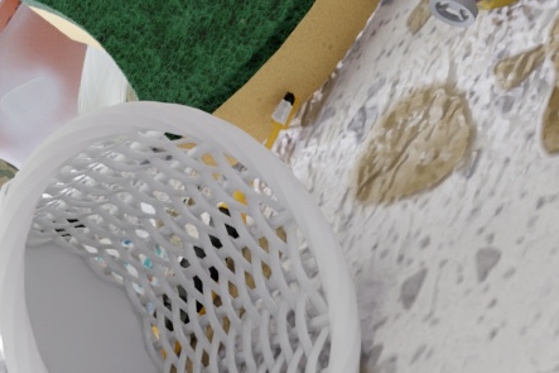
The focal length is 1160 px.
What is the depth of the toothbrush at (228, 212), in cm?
75.5
